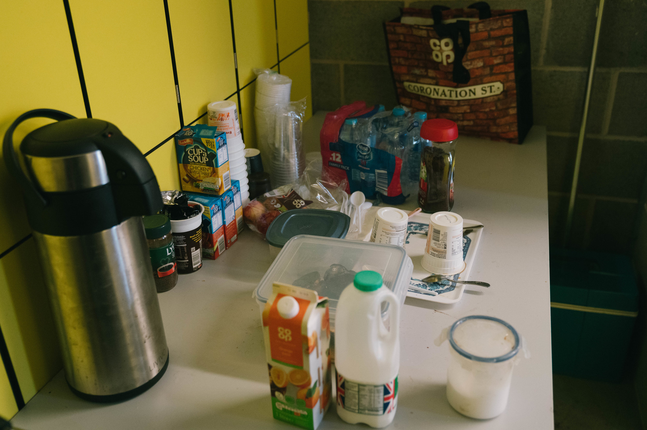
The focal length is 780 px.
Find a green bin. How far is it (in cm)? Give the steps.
Pixel: (591, 313)
Edge pixels: (590, 251), (593, 378)
Size in the image = sqrt((593 - 590)^2 + (378 - 251)^2) = 127 px
Physical size ≈ 33.2 cm
Depth = focal length * physical size / size in the image = 780 * 33.2 / 127 = 203.9 cm
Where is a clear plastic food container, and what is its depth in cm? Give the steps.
Pixel: (335, 267)
Edge pixels: (265, 273), (413, 264)
Size in the image = sqrt((413 - 265)^2 + (273 - 264)^2) = 148 px
Physical size ≈ 26.5 cm
Depth = focal length * physical size / size in the image = 780 * 26.5 / 148 = 139.7 cm
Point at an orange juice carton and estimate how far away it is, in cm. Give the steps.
Pixel: (298, 354)
Edge pixels: (291, 285), (303, 427)
Size in the image = sqrt((303 - 291)^2 + (427 - 285)^2) = 143 px
Physical size ≈ 20.8 cm
Depth = focal length * physical size / size in the image = 780 * 20.8 / 143 = 113.5 cm
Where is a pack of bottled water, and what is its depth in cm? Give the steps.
Pixel: (375, 150)
Edge pixels: (326, 118), (418, 180)
Size in the image = sqrt((418 - 326)^2 + (180 - 118)^2) = 111 px
Physical size ≈ 25.2 cm
Depth = focal length * physical size / size in the image = 780 * 25.2 / 111 = 177.1 cm
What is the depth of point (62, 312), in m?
1.195
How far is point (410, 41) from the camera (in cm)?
199.6
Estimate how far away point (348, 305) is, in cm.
112.0
